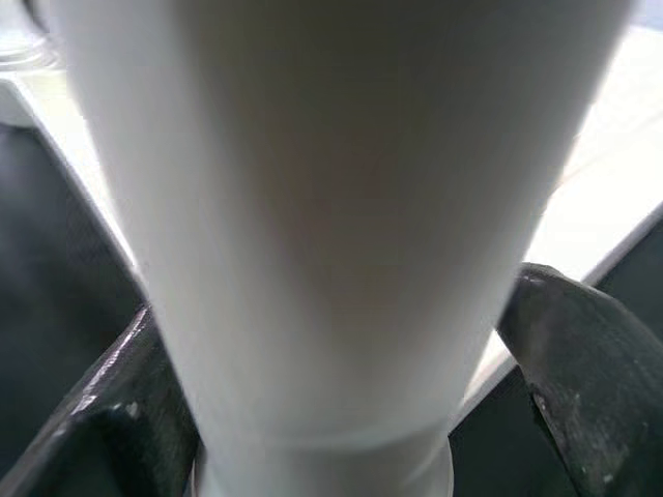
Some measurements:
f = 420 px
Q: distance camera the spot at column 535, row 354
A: 7.8 cm.
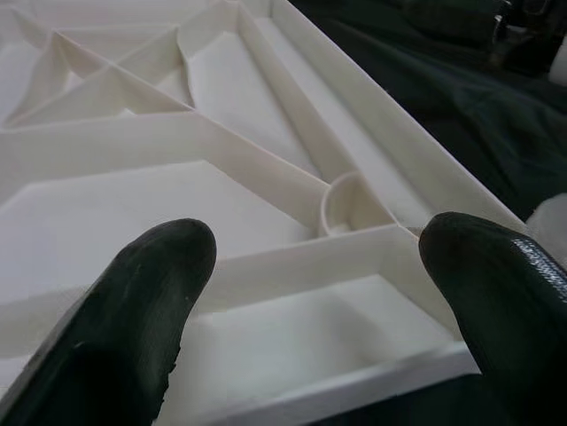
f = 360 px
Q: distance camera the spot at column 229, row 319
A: 12.8 cm.
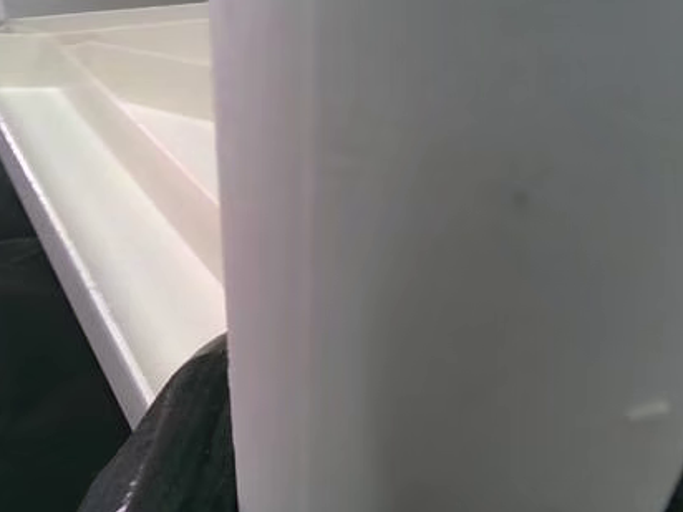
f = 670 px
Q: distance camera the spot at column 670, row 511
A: 5.7 cm.
